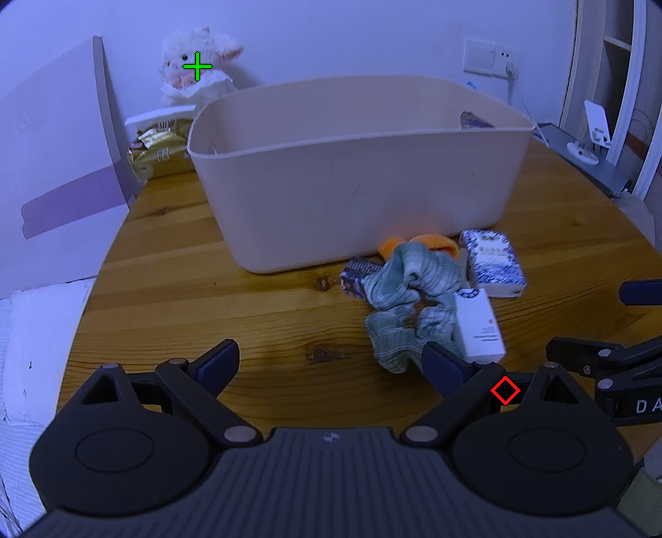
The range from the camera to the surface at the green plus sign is 0.409 m.
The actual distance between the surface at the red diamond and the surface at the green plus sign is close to 0.584 m.
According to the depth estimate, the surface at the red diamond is 0.085 m from the camera.
